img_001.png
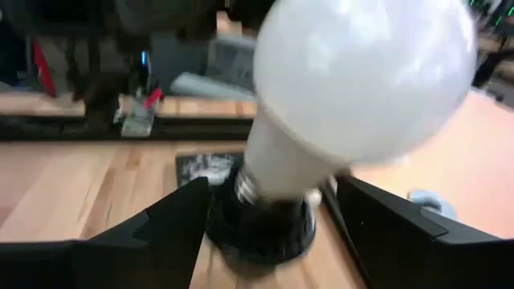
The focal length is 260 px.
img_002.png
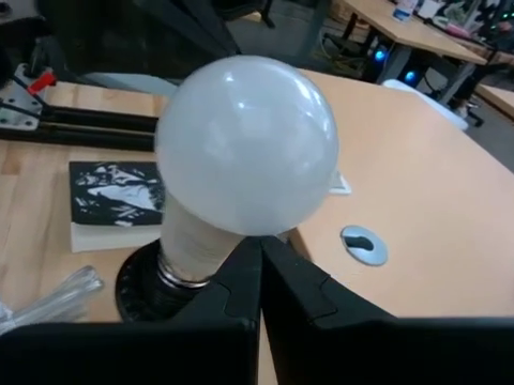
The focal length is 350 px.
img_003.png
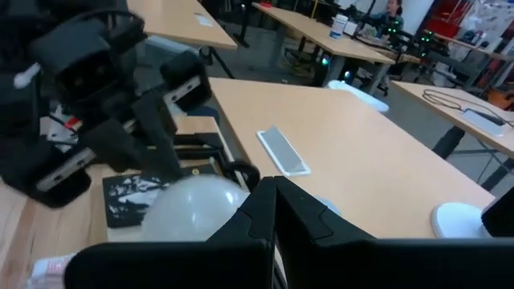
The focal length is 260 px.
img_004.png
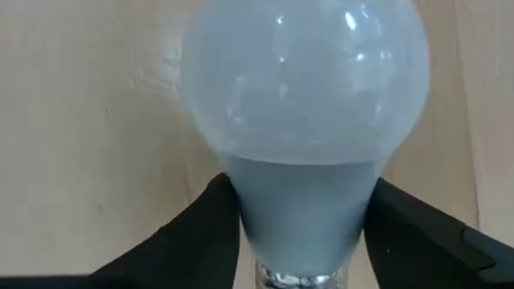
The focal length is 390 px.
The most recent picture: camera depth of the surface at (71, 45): 13 cm.
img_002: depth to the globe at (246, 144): 10 cm.
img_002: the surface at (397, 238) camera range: 57 cm.
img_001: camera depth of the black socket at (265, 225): 11 cm.
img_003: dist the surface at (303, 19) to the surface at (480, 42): 414 cm.
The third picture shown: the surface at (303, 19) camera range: 314 cm.
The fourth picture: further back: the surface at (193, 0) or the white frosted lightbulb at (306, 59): The surface at (193, 0).
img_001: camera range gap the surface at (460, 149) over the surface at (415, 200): 16 cm.
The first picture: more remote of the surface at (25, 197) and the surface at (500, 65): The surface at (500, 65).
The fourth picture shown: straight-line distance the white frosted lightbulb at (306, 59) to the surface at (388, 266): 5 cm.
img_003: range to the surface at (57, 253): 36 cm.
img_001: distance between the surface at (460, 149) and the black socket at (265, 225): 68 cm.
